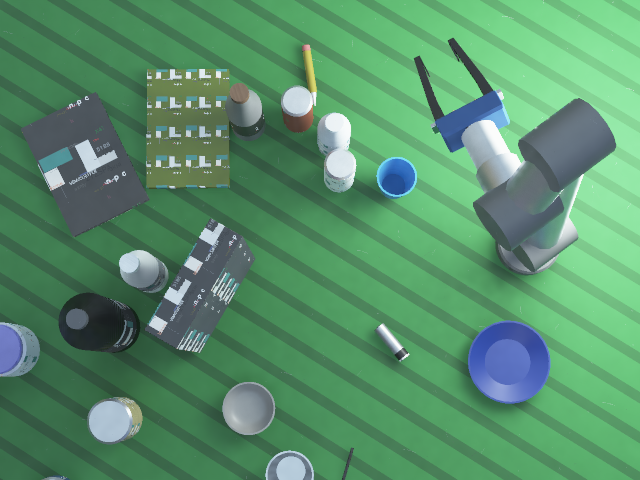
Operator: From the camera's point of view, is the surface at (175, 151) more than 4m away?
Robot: No.
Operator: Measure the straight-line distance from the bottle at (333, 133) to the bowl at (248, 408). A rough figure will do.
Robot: Roughly 0.5m.
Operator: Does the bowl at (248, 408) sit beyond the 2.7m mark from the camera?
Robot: No.
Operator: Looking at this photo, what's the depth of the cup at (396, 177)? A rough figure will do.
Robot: Roughly 2.0m.
